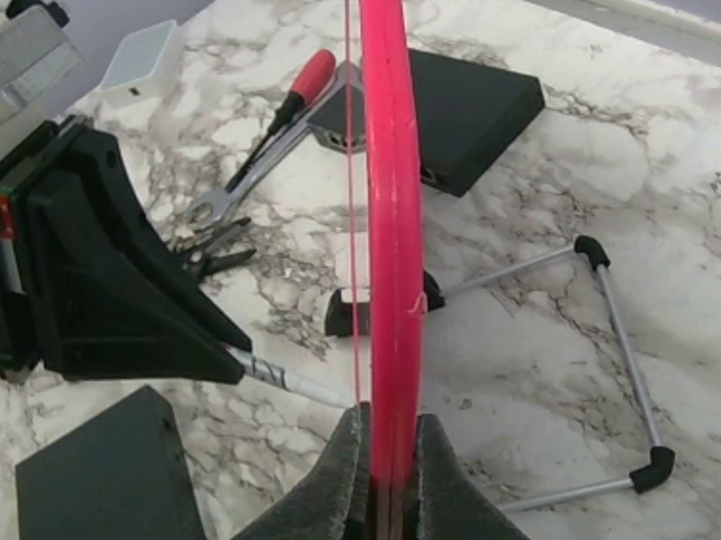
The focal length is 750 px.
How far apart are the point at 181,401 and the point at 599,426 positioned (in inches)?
10.74

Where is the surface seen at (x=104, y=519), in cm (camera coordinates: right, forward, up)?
(-14.5, 43.0, -14.2)

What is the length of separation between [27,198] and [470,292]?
9.99 inches

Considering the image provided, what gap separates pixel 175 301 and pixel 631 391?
227 mm

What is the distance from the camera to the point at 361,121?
588mm

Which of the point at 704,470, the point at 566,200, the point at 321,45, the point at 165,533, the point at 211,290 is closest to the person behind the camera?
the point at 704,470

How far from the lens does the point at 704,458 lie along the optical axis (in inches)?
13.03

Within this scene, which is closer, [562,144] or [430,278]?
[430,278]

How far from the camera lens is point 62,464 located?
18.57 inches

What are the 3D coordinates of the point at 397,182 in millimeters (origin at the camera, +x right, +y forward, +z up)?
(5, 91, 10)

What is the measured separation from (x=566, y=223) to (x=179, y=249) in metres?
0.302

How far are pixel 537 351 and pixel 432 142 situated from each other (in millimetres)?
185

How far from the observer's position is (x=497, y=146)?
0.520 m

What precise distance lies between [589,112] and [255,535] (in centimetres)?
48.8

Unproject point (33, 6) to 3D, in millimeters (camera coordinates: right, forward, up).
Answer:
(-111, 276, 90)

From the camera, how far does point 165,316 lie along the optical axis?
1.115ft

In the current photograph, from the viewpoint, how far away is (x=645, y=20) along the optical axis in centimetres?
57.0

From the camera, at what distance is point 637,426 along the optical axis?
1.165 feet

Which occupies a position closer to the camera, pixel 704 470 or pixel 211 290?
pixel 704 470

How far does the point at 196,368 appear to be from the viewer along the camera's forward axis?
0.358 meters

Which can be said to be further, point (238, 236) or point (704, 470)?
point (238, 236)

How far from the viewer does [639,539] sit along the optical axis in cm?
32.0

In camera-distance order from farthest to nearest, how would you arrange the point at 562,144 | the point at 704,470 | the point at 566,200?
1. the point at 562,144
2. the point at 566,200
3. the point at 704,470
